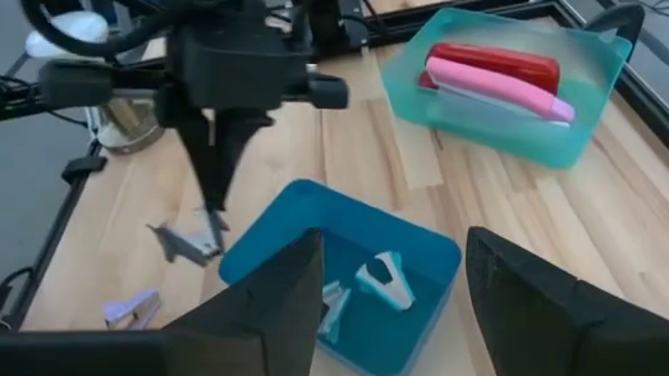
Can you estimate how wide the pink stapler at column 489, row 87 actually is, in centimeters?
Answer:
About 3.7 centimeters.
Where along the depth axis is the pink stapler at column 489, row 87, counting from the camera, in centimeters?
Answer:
About 46.7 centimeters.
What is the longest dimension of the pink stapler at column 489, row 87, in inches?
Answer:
About 6.7 inches.
